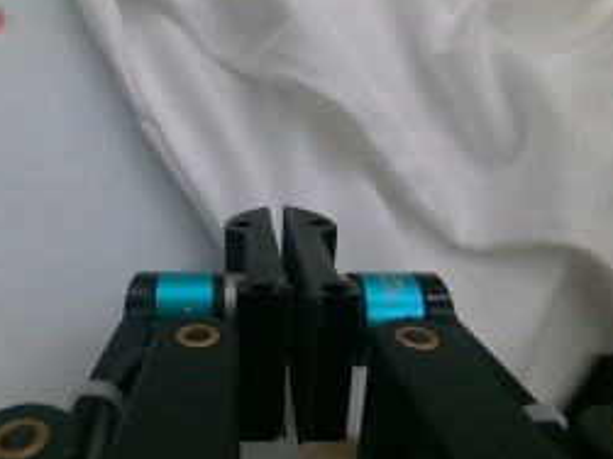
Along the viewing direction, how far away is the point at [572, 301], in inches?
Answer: 4.8 inches, roughly.
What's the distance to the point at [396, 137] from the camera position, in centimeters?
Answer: Depth: 13.5 centimeters.
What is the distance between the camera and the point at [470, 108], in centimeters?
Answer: The camera is 15.3 centimeters from the point at [470, 108].
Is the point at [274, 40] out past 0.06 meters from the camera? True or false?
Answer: true
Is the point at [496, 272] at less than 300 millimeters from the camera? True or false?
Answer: true
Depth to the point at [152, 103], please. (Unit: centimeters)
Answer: The point at [152, 103] sits about 12.9 centimeters away.
